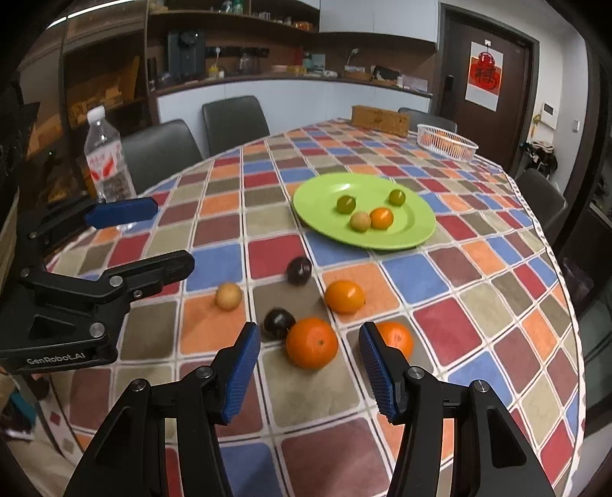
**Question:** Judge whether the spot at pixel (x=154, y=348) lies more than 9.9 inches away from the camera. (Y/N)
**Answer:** N

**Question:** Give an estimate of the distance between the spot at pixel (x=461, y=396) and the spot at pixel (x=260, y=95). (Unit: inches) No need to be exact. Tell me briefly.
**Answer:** roughly 61 inches

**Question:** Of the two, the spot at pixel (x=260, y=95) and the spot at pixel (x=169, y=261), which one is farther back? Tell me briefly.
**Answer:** the spot at pixel (x=260, y=95)

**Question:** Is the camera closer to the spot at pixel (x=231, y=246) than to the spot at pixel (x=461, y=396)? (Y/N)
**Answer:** N

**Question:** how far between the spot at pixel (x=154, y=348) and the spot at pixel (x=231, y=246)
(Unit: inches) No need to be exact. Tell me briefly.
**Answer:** I'd say 6 inches.

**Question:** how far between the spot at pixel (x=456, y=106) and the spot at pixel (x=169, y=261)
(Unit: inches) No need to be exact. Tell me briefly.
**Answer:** 100 inches

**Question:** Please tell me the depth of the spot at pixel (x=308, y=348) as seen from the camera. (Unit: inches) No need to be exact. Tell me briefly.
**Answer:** About 6 inches from the camera.

